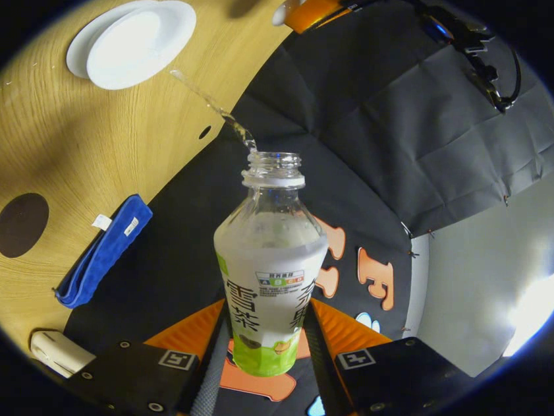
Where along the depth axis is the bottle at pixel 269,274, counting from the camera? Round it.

about 3 in

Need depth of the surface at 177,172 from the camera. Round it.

about 24 in

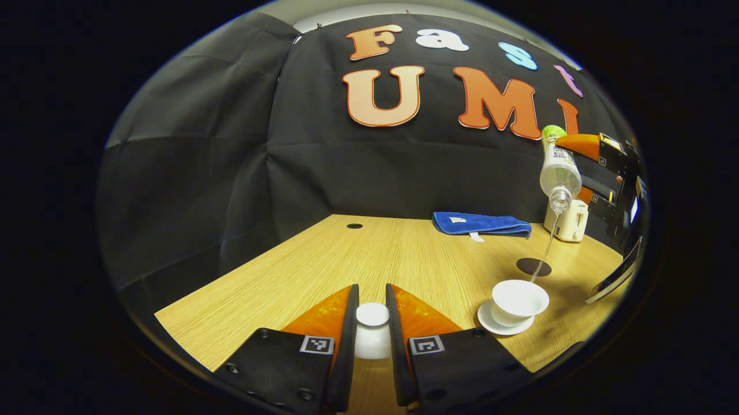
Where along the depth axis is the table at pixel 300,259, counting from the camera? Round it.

about 16 in

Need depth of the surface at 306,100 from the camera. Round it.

about 23 in

